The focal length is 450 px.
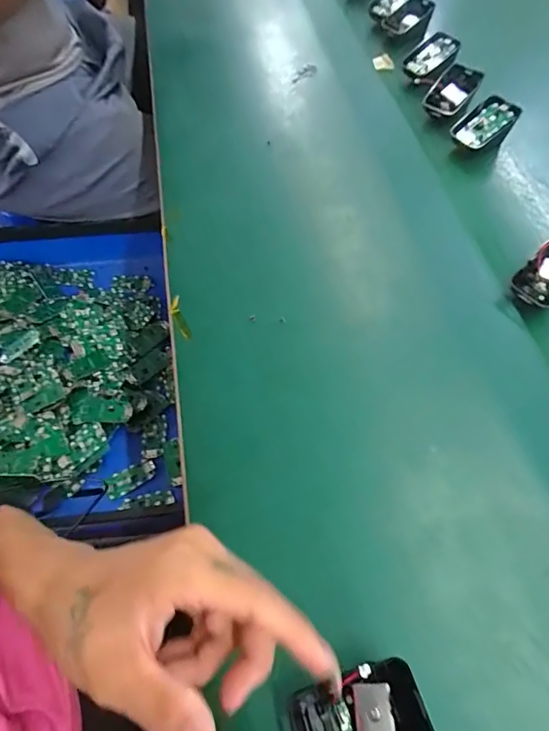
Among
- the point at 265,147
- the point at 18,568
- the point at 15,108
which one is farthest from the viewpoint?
the point at 15,108

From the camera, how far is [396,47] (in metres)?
0.640

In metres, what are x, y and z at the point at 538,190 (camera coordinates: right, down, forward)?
(0.281, -0.186, 0.478)

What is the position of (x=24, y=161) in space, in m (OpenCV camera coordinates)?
(-0.341, -0.278, 0.615)

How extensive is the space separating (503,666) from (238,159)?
499mm

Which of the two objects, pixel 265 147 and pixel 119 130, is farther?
pixel 119 130

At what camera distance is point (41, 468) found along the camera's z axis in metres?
0.558

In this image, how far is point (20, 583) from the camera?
0.230m

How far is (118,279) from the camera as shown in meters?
0.724

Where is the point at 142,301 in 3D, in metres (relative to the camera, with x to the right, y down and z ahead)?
(-0.206, -0.100, 0.700)

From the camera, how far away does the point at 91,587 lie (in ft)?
0.690

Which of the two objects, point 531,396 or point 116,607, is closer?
point 116,607

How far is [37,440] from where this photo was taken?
57.4 centimetres

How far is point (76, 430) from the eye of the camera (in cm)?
57.7

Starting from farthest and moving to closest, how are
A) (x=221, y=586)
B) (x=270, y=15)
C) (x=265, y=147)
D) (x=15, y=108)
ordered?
(x=270, y=15) > (x=15, y=108) > (x=265, y=147) > (x=221, y=586)

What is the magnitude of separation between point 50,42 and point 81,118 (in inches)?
4.38

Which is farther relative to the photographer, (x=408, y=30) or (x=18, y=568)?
(x=408, y=30)

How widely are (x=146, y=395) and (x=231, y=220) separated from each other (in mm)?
281

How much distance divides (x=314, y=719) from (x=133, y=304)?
0.585 meters

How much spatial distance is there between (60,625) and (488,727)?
234 millimetres

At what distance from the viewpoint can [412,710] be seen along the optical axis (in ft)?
0.740

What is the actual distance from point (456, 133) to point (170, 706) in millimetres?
571

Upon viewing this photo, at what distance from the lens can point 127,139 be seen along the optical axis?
2.062ft
